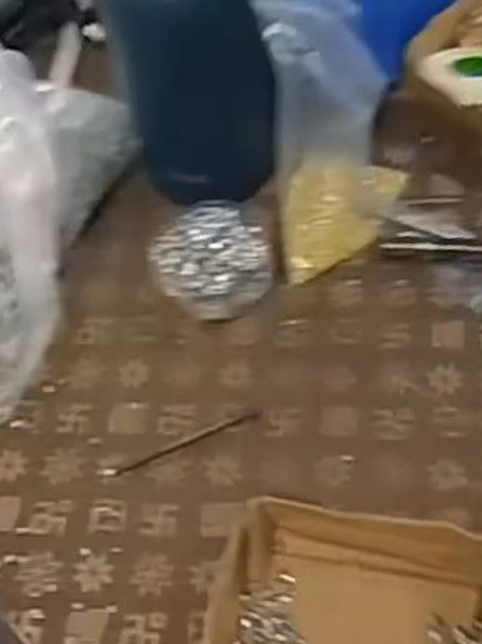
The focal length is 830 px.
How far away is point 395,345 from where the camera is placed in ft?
1.73

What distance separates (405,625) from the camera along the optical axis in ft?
1.35

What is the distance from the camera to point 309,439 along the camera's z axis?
49.3cm

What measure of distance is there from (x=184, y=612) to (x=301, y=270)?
0.798ft

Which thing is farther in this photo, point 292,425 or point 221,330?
point 221,330

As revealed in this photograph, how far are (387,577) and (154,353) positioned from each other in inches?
8.47

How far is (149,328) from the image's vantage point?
56.5cm

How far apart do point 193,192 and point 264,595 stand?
0.30 m

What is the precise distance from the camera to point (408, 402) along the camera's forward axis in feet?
1.62

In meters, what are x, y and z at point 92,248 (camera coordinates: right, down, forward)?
(-0.101, -0.047, 0.617)

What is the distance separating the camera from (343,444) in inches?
19.19

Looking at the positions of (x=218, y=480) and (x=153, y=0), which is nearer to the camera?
(x=218, y=480)

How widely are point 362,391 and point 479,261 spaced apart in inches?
4.94

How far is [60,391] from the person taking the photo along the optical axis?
54.3cm

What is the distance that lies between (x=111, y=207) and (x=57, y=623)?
31.1 cm

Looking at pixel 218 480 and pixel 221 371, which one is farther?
pixel 221 371

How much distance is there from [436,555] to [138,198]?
1.128ft

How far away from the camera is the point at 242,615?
0.42 metres

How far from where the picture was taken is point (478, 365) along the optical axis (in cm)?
51.6

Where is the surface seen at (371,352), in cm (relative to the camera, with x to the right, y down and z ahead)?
(8.2, 2.0, 52.5)

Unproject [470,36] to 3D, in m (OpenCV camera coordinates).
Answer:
(0.176, -0.211, 0.672)
